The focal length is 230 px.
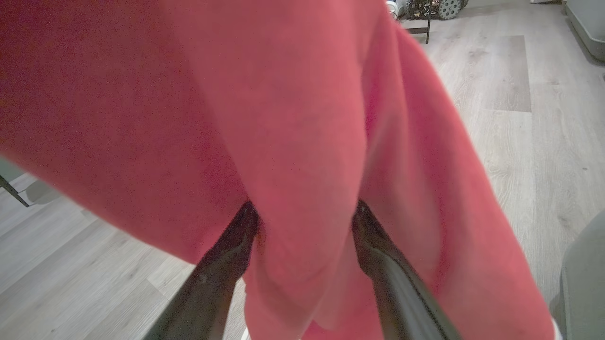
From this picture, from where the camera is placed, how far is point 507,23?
1.849 metres

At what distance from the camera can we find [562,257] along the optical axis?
50.0 cm

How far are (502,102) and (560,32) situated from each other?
1169 mm

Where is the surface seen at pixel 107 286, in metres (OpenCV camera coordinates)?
(-0.637, 0.379, 0.758)

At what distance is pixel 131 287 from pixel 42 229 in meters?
0.831

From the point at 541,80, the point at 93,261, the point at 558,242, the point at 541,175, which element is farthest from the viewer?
the point at 541,80

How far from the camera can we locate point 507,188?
0.675 metres

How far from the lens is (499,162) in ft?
2.481

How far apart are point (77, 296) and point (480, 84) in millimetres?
1904

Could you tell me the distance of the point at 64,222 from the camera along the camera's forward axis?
3.621ft

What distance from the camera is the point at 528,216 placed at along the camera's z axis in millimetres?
594

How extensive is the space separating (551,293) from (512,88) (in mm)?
1023

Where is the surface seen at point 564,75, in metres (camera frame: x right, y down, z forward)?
(1.260, -0.460, 1.073)

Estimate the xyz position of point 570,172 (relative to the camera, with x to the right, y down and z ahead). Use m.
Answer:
(0.787, 0.003, 0.662)

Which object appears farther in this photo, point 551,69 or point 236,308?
point 551,69

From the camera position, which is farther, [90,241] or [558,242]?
[90,241]

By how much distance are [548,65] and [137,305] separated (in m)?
2.073

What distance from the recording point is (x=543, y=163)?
2.331 feet

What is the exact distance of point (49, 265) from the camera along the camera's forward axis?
89.9cm

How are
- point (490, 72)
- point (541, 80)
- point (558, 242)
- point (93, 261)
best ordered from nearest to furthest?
point (558, 242), point (93, 261), point (541, 80), point (490, 72)

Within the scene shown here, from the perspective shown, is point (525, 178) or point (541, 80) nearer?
point (525, 178)

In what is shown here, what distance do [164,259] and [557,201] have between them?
3.794ft

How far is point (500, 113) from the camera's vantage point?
0.957m
